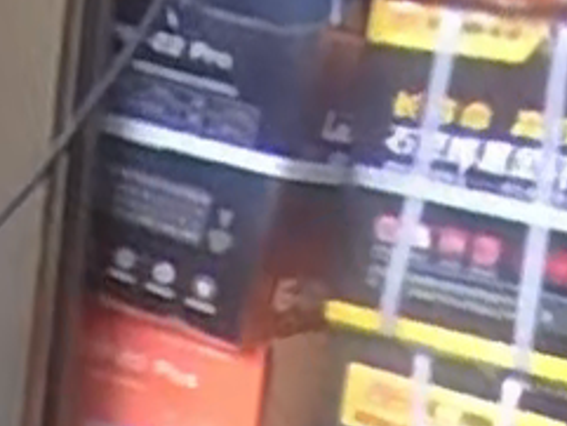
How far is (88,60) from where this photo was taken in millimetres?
1031

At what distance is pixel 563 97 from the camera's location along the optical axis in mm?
806

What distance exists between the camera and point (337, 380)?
90.8cm

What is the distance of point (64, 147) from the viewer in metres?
0.818

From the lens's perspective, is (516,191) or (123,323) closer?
(516,191)

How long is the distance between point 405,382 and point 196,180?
0.572ft

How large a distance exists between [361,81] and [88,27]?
0.220 m

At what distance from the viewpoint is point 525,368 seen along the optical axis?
835 mm

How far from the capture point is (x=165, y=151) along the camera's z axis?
2.870 ft

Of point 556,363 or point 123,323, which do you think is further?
point 123,323

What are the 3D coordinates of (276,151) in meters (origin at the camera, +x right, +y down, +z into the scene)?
(-0.004, -0.036, 0.856)

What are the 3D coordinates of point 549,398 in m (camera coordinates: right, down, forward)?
(0.149, 0.104, 0.820)

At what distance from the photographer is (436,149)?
856 millimetres

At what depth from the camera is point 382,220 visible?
87.6 cm

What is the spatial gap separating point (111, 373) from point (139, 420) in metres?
0.035

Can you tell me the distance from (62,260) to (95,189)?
4.7 centimetres

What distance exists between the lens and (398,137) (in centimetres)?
87.8

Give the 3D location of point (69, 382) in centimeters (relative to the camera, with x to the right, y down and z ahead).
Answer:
(-14.0, 11.1, 95.7)

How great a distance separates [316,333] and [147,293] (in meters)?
0.107

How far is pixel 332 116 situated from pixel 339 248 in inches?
3.16
